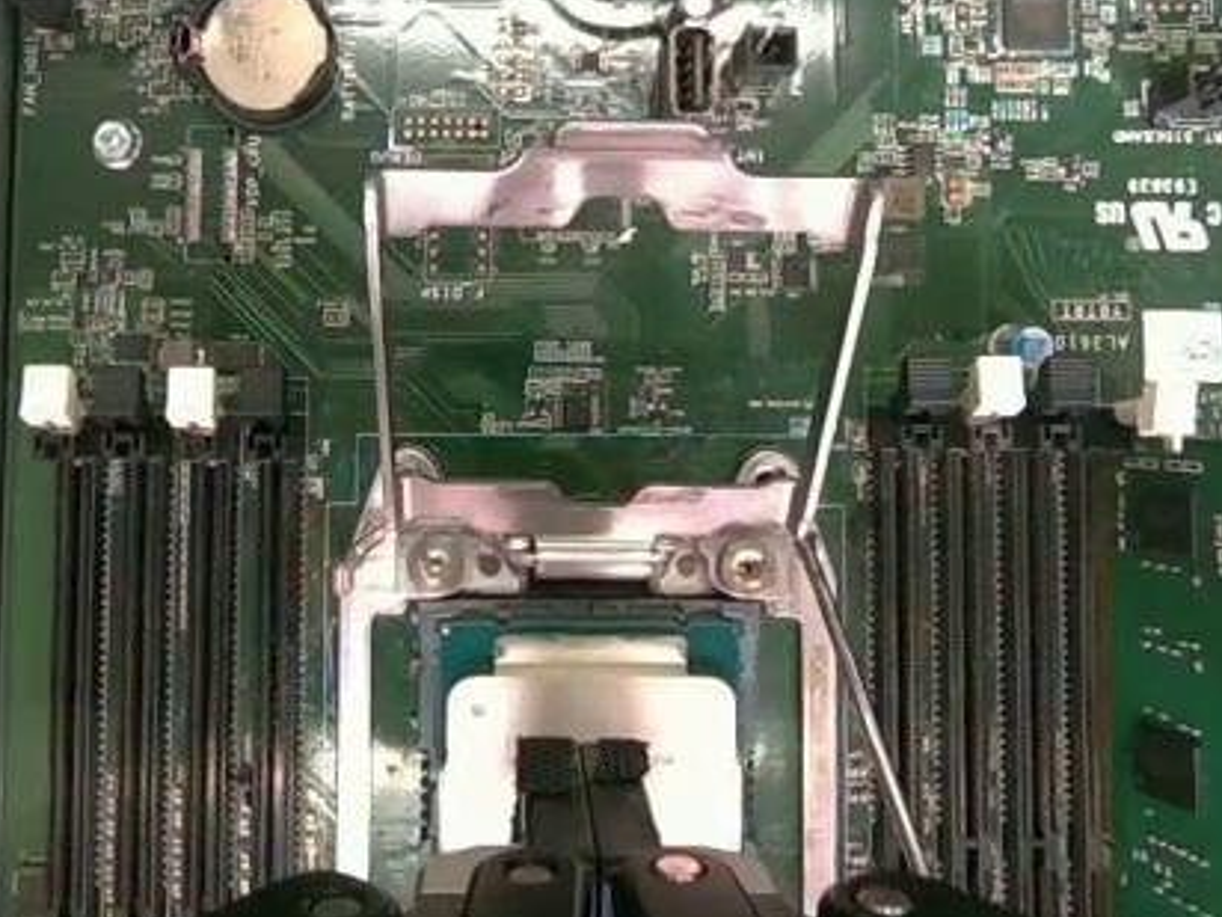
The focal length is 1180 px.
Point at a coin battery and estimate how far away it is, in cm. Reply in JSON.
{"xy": [256, 51], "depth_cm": 18.0}
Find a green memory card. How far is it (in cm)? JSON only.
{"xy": [1190, 740], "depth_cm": 15.8}
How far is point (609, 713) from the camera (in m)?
0.170
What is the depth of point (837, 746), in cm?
17.8
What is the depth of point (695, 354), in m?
0.184
